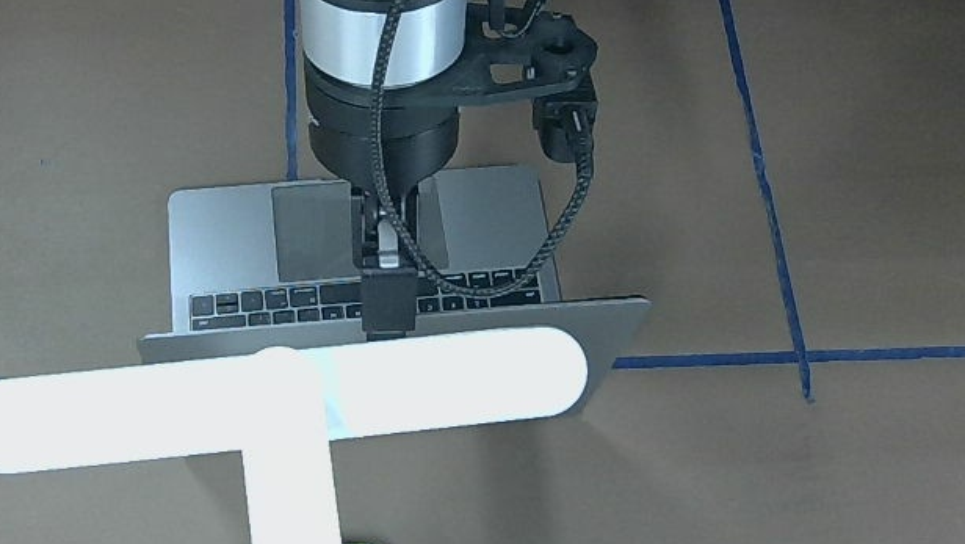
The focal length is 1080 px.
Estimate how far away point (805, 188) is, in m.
0.921
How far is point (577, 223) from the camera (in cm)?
90.6
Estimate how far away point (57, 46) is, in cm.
94.8
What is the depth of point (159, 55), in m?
0.951
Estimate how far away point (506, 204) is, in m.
0.891
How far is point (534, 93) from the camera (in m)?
0.489
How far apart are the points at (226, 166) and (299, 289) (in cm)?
13.3
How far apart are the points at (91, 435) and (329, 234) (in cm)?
42.8
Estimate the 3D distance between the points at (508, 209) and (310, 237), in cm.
16.4
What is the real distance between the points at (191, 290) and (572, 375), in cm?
43.3
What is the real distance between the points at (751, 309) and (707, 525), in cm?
18.2
